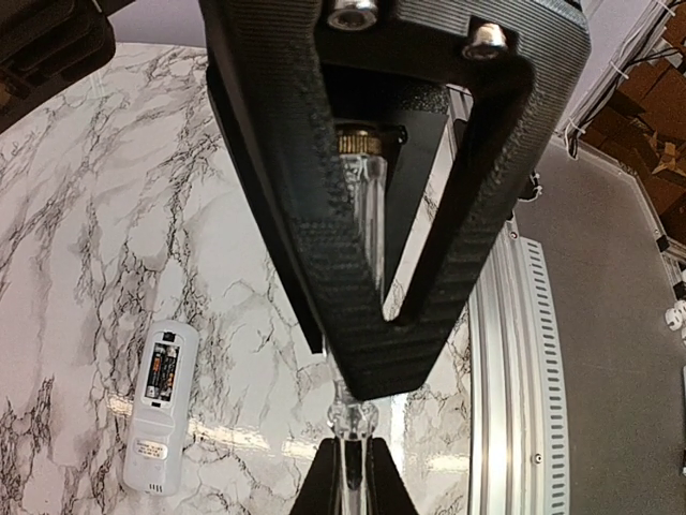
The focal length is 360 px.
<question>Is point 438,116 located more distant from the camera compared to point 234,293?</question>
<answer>No.</answer>
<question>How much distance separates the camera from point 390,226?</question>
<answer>3.8 inches.</answer>
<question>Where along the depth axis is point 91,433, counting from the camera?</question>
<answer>8.8 inches.</answer>
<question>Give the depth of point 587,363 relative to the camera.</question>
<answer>14.6 inches.</answer>
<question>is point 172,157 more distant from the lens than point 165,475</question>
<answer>Yes.</answer>
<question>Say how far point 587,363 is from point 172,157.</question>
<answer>22.2 inches.</answer>
